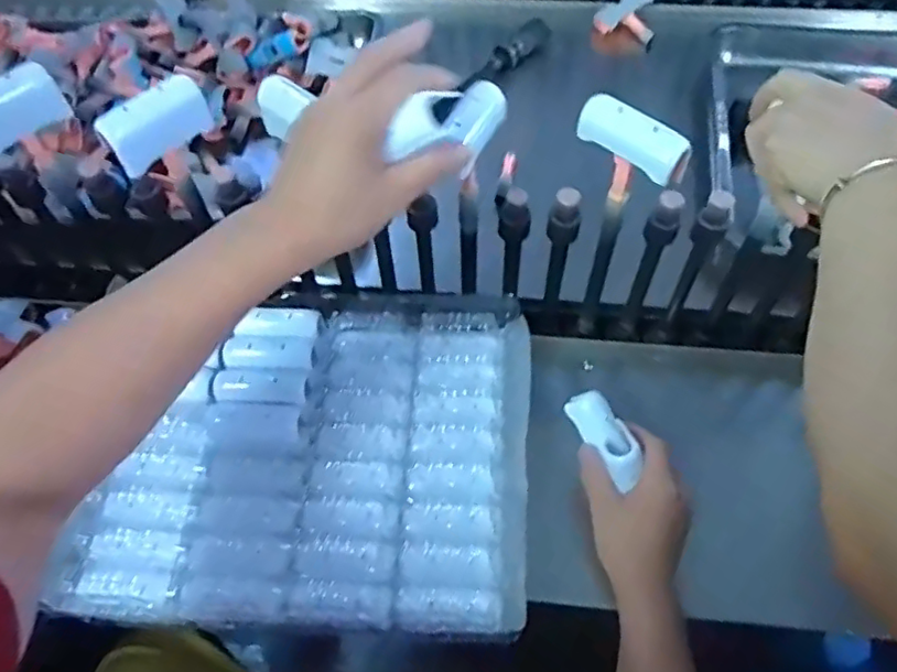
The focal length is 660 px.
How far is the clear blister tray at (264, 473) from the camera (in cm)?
53.4
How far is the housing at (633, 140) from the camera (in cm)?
44.3
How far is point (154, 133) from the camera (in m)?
0.468
